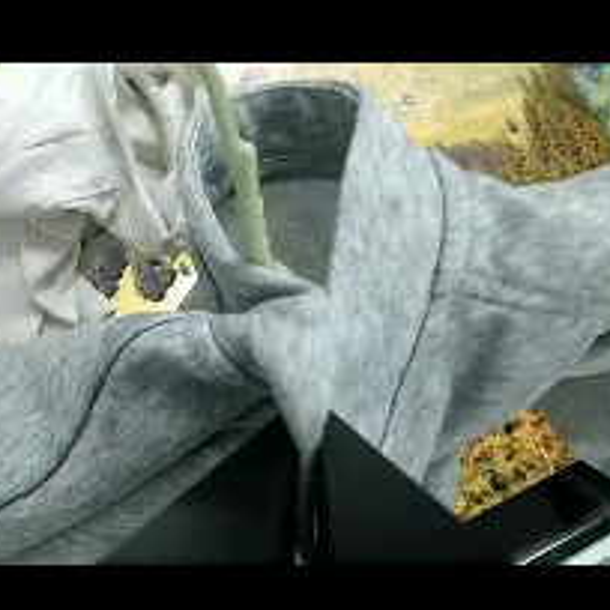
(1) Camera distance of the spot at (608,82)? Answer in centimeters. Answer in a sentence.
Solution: Along the camera's viewing axis, the spot at (608,82) is 74.2 centimeters out.
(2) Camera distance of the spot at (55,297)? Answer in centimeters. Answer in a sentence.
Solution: Along the camera's viewing axis, the spot at (55,297) is 60.9 centimeters out.
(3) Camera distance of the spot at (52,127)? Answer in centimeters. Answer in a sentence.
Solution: Along the camera's viewing axis, the spot at (52,127) is 58.0 centimeters out.
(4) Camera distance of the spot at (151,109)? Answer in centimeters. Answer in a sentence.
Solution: Along the camera's viewing axis, the spot at (151,109) is 61.2 centimeters out.
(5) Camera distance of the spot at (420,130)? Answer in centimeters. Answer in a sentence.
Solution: Along the camera's viewing axis, the spot at (420,130) is 71.2 centimeters out.
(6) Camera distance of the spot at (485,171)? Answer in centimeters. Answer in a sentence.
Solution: Along the camera's viewing axis, the spot at (485,171) is 70.4 centimeters out.
